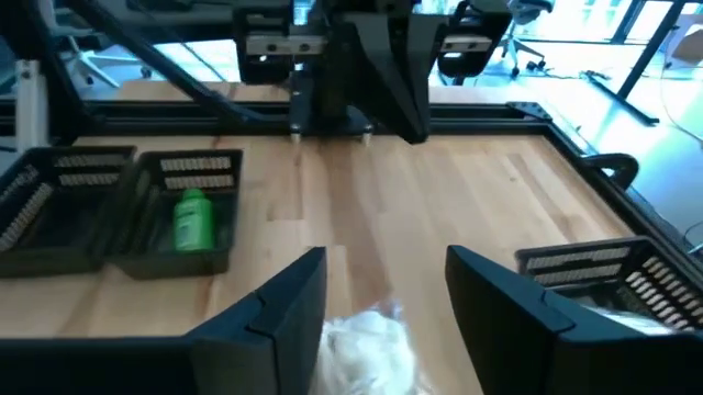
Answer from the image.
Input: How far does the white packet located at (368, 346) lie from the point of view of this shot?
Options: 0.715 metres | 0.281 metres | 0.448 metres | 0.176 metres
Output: 0.281 metres
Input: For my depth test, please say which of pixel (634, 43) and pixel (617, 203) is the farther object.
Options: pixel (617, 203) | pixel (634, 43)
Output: pixel (634, 43)
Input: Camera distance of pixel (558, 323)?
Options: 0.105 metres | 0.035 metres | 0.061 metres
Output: 0.061 metres
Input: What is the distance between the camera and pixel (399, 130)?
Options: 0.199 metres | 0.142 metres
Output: 0.199 metres
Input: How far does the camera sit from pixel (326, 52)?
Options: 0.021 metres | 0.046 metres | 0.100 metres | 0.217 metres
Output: 0.217 metres
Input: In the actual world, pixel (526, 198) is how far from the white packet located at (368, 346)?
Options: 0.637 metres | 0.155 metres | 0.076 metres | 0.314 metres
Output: 0.314 metres
